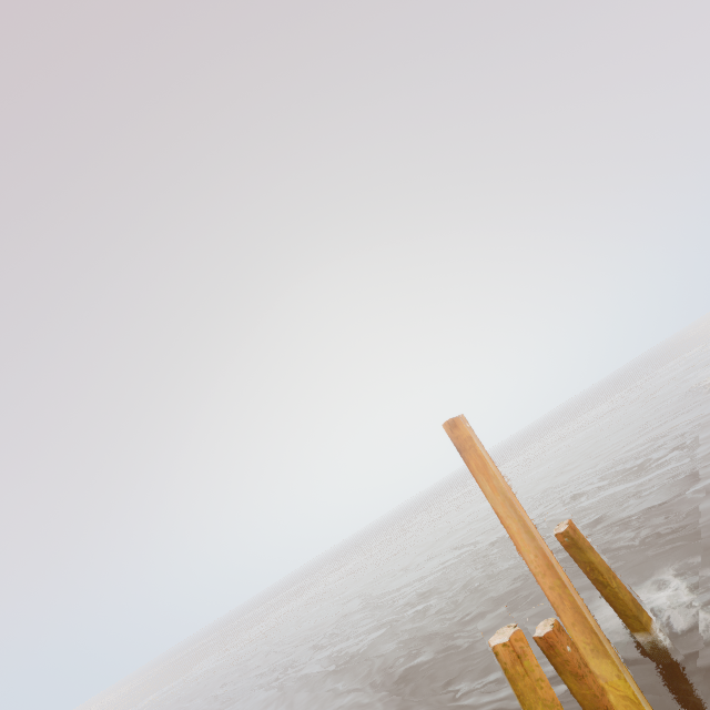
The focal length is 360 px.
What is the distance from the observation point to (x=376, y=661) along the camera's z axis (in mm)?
17062

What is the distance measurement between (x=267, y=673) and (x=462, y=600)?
20.0 m

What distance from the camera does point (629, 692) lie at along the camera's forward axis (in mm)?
3922

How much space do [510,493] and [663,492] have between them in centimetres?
1671

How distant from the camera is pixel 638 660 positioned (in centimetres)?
802

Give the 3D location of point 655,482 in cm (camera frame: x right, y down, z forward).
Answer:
(1503, 636, 1778)

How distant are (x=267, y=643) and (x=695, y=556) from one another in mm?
47071

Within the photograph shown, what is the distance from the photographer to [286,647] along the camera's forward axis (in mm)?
33406

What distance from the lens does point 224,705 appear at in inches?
1046

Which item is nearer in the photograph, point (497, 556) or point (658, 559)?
point (658, 559)

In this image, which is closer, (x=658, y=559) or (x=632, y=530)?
(x=658, y=559)

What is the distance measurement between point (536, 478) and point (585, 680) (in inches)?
1612

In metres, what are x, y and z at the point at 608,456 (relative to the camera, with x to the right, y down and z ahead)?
(20.99, 8.40, 29.39)

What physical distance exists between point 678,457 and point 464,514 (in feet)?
108

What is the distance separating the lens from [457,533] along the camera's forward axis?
122 ft

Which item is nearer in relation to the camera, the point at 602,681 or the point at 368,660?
the point at 602,681

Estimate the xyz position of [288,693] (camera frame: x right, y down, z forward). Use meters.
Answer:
(-3.76, 19.30, 20.22)

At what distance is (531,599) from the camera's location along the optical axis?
541 inches

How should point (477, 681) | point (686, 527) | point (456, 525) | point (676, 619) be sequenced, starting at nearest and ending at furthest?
1. point (676, 619)
2. point (477, 681)
3. point (686, 527)
4. point (456, 525)

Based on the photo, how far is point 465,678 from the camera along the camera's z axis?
11.4m

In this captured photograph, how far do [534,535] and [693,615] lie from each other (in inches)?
305

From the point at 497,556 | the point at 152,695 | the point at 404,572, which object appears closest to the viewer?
the point at 497,556

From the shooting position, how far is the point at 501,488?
15.9 feet
